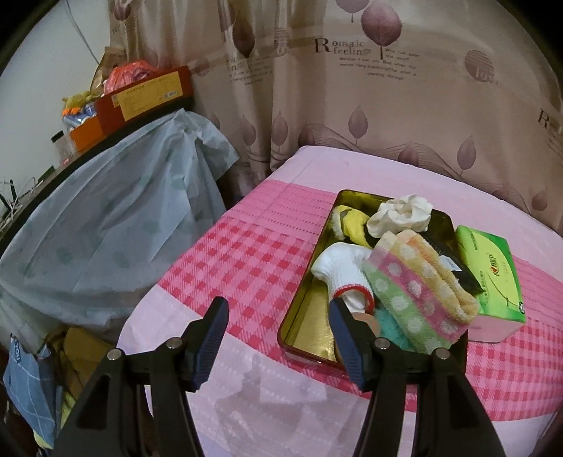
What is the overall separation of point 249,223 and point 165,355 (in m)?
0.286

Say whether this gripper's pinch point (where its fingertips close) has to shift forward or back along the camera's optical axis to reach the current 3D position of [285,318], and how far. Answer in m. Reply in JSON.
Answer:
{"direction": "forward", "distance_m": 0.043}

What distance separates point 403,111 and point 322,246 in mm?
407

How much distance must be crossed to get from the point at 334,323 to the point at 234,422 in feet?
0.494

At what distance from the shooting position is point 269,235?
0.318m

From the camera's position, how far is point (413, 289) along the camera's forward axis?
0.161m

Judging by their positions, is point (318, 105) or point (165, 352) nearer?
point (165, 352)

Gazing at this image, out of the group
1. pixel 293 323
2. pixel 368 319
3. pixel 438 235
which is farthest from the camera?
pixel 438 235

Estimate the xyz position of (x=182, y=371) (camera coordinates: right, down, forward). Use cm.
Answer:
(-3.5, 4.7, 6.3)

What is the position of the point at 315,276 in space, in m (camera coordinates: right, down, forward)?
(0.041, 0.038, 0.231)

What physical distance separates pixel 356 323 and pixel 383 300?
113 mm

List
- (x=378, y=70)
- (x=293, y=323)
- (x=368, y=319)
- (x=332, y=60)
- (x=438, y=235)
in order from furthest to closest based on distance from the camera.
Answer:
(x=332, y=60) → (x=378, y=70) → (x=438, y=235) → (x=293, y=323) → (x=368, y=319)

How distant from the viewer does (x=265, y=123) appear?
1.724ft

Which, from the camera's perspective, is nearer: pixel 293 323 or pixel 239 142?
pixel 293 323

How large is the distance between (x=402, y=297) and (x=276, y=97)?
18.96 inches

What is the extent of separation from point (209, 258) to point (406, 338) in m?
0.264

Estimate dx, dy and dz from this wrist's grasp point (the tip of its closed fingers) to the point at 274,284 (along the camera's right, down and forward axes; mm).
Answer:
(-4, 17, 127)

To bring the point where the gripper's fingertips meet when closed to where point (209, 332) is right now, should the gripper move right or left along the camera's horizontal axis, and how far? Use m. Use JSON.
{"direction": "left", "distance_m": 0.030}

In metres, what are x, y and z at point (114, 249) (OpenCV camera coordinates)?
(-0.509, 0.023, 0.532)

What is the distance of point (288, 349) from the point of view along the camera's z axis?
156mm

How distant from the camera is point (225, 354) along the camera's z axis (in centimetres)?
19.9

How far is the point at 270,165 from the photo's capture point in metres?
0.570

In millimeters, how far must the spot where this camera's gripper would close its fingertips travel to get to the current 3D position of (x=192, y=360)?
71

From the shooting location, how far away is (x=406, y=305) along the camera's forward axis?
0.164m

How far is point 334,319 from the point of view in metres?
0.106

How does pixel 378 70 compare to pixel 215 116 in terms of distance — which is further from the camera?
pixel 215 116

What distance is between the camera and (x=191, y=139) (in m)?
0.634
